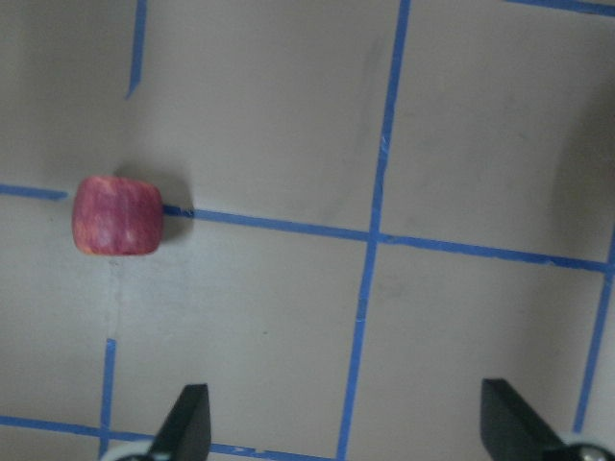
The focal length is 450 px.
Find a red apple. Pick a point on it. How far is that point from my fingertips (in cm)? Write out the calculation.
Where the fingertips would meet: at (342, 391), depth ~ 16.0 cm
Red apple: at (116, 210), depth ~ 37.2 cm
Forward = object depth - fingertip depth = 37.2 - 16.0 = 21.2 cm
Right of the fingertips ~ -17.2 cm
Down from the fingertips ~ -7.4 cm
Straight-line distance = sqrt(forward**2 + right**2 + down**2) = sqrt(21.2**2 + (-17.2)**2 + (-7.4)**2) = 28.3 cm
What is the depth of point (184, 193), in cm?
43.4
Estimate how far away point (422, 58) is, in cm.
41.8
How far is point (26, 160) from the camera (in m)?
0.432
